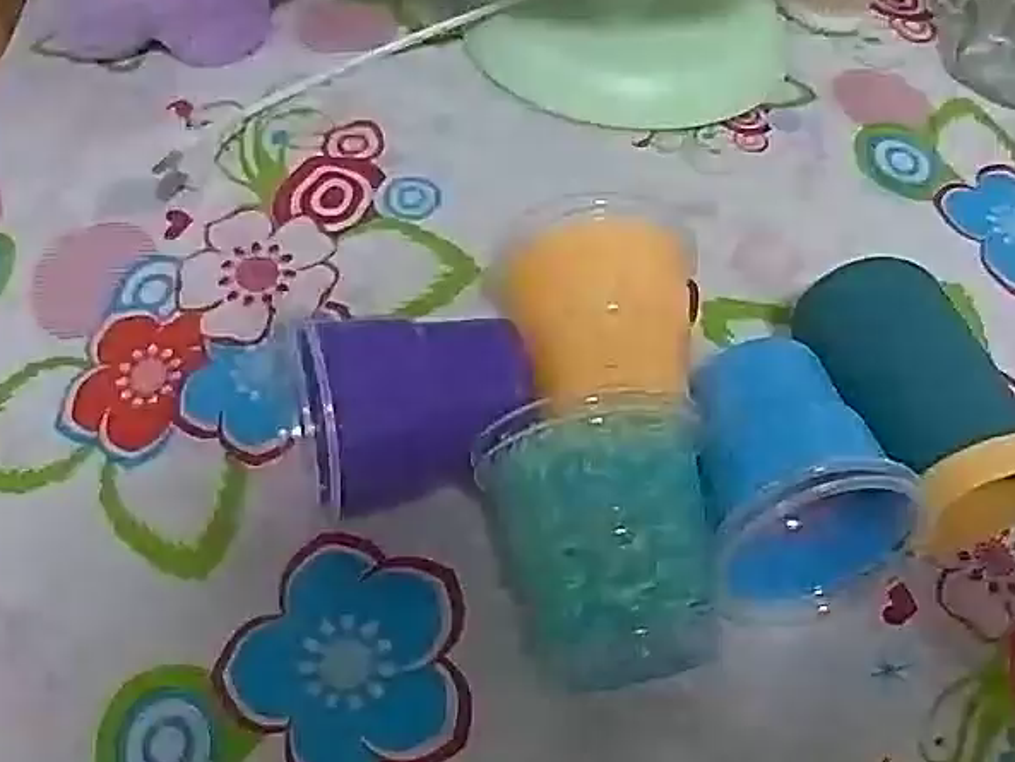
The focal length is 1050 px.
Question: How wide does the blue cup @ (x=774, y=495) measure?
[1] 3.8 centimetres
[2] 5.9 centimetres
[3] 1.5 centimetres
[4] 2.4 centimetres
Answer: [2]

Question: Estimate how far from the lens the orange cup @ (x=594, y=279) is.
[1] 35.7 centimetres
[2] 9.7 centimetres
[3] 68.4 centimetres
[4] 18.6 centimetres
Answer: [1]

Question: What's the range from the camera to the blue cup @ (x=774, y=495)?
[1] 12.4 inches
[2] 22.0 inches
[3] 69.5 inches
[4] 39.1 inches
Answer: [1]

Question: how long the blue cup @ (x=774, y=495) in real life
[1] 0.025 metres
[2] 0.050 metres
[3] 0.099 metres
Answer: [3]

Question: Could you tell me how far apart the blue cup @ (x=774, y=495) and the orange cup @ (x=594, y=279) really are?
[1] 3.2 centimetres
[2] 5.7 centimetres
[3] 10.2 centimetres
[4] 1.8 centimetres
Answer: [3]

